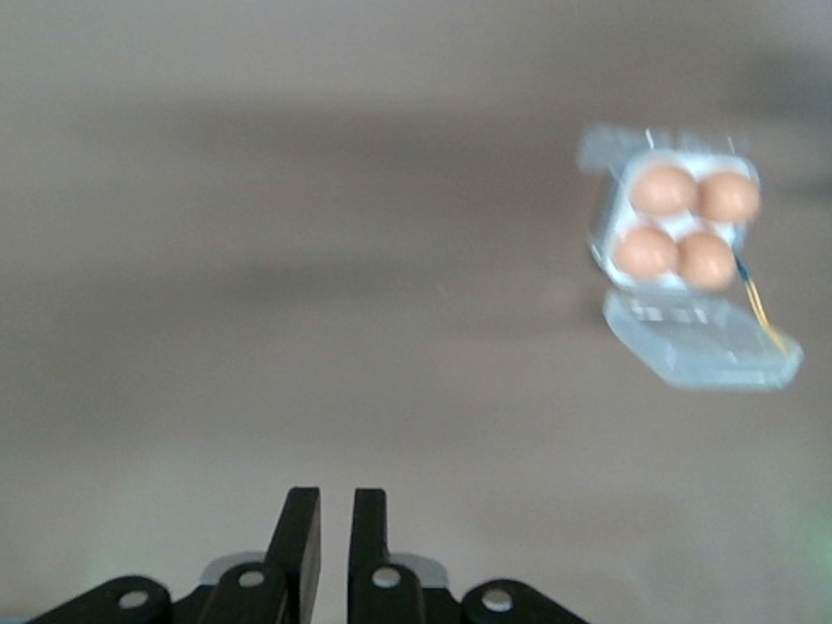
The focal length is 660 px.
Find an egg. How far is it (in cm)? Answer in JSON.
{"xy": [708, 263], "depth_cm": 47.8}
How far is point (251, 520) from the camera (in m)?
0.572
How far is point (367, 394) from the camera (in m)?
0.533
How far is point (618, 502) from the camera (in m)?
0.636
